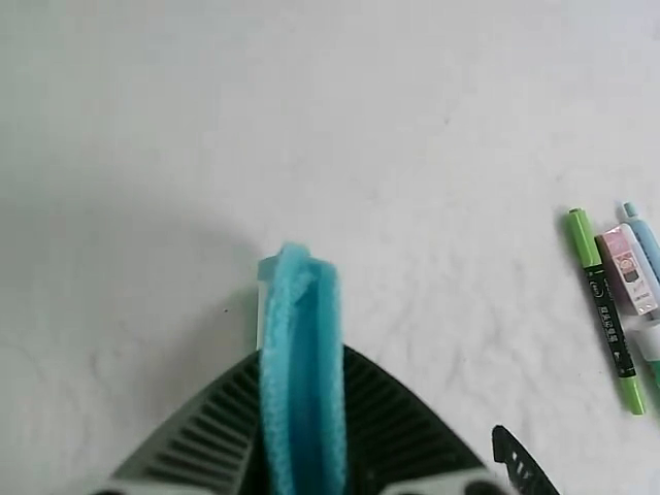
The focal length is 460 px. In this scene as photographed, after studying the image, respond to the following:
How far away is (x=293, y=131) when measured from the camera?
0.304 metres

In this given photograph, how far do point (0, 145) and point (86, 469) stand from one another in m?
0.204

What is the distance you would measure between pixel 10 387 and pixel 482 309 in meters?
0.291

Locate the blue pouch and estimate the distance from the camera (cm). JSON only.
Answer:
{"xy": [301, 341], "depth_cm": 10.6}

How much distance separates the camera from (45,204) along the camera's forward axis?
0.288m

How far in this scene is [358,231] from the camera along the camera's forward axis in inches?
11.79

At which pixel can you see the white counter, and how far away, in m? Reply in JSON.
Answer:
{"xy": [310, 124], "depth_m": 0.305}

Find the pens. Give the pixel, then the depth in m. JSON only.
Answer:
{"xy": [607, 310], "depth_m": 0.293}

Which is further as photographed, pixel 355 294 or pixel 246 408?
pixel 355 294

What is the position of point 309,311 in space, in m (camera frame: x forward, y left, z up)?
(0.109, 0.005, -0.015)

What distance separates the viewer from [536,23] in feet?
1.057

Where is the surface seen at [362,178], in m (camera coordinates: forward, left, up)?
(0.303, -0.021, 0.046)

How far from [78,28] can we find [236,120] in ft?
0.386

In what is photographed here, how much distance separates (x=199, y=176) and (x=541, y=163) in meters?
0.225

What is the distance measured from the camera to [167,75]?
30.1 cm

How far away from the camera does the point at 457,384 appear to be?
0.958ft

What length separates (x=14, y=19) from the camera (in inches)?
11.78

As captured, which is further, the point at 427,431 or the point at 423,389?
the point at 423,389

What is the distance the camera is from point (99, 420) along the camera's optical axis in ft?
0.912

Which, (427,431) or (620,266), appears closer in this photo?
(427,431)
